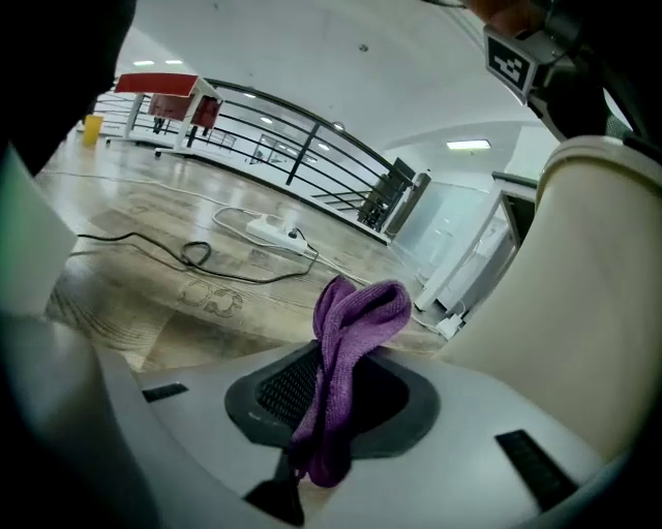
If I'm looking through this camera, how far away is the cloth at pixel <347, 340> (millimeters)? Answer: Roughly 96 mm from the viewpoint.
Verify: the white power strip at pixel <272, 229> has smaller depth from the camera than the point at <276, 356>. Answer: no
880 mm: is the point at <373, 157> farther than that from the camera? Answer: yes
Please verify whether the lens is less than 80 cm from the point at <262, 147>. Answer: no
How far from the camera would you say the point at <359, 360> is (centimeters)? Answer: I'd estimate 9 cm.
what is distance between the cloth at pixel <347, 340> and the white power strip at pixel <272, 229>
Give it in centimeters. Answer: Looks like 54 cm.
